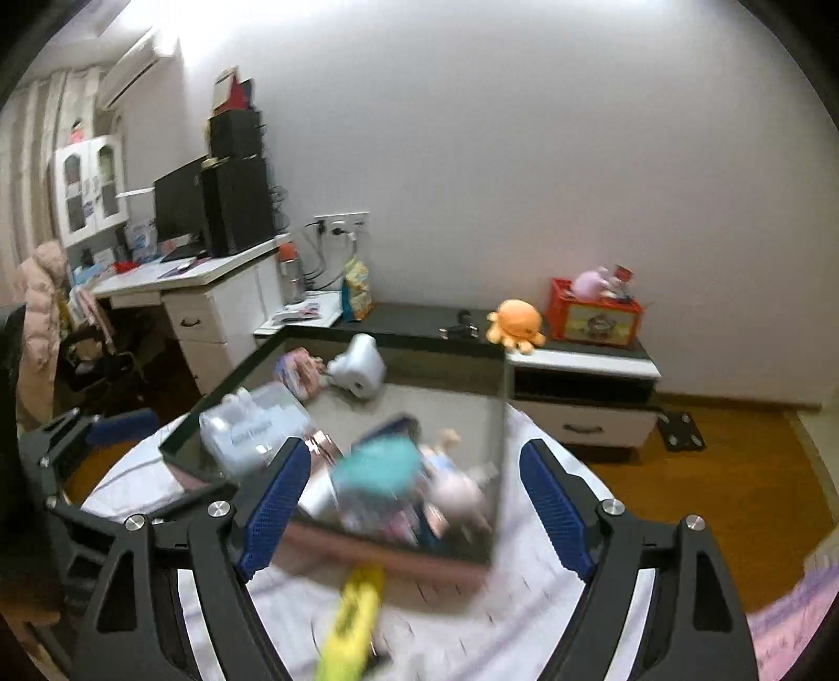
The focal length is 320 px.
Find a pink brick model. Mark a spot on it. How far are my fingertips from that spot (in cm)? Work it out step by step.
Where the fingertips would meet: pixel (416, 448), depth ≈ 12.9 cm
Pink brick model: pixel (296, 368), depth ≈ 33.6 cm
Forward = object depth − fingertip depth = 33.6 − 12.9 = 20.7 cm
Right of the fingertips ≈ -12.8 cm
Down from the fingertips ≈ -2.6 cm
Distance = √(forward² + right² + down²) = √(20.7² + (-12.8)² + (-2.6)²) = 24.5 cm
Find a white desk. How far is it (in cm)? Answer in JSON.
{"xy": [209, 293], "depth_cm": 88.2}
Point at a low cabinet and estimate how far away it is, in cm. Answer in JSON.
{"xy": [582, 366], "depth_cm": 90.5}
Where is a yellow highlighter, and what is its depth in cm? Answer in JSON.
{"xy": [352, 624], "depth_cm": 13.9}
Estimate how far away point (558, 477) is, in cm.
8.6
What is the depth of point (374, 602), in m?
0.156
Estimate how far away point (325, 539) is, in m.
0.176
